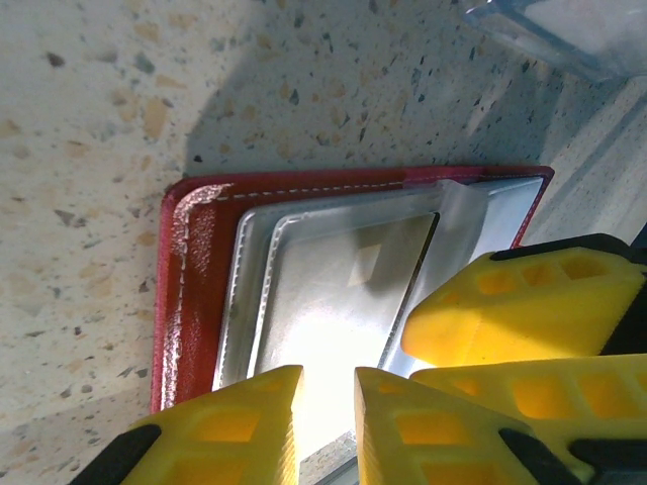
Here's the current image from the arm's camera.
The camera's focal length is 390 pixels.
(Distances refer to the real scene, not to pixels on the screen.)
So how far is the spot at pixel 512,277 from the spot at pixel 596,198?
About 7.8 inches apart.
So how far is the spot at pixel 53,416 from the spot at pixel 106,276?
About 1.2 inches apart.
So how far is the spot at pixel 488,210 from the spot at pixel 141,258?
About 4.2 inches apart.
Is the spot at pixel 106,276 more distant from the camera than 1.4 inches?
yes
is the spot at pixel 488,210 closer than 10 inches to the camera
yes
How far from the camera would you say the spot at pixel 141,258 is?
Its depth is about 2.6 inches.
